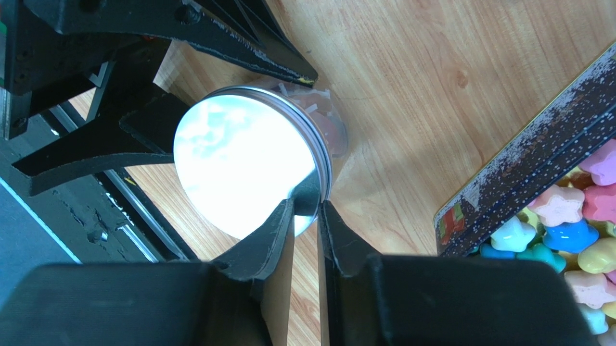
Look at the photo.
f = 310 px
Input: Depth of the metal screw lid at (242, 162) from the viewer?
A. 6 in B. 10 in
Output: A
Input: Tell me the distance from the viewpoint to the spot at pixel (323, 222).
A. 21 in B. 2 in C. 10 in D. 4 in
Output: D
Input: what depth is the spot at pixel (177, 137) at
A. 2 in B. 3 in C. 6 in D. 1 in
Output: C
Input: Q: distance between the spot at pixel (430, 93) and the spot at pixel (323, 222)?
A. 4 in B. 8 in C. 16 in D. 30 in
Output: A
